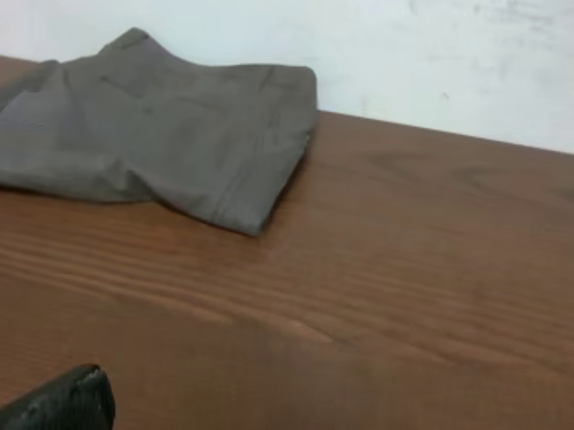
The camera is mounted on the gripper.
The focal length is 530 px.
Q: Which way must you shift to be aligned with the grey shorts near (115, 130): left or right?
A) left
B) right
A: A) left
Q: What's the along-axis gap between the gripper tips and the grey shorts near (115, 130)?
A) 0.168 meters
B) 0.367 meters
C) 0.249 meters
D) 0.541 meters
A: B) 0.367 meters
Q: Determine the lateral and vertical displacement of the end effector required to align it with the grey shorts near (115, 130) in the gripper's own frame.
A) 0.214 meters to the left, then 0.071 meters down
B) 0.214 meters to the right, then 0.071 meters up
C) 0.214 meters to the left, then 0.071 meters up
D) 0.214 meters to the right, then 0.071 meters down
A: A) 0.214 meters to the left, then 0.071 meters down
